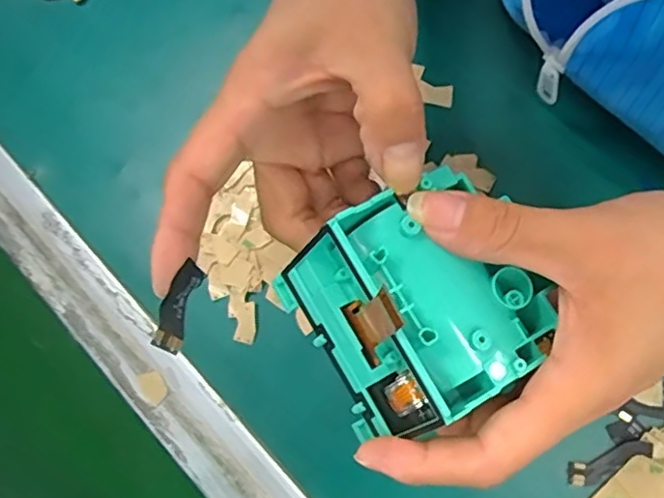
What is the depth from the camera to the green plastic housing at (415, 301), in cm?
20.2
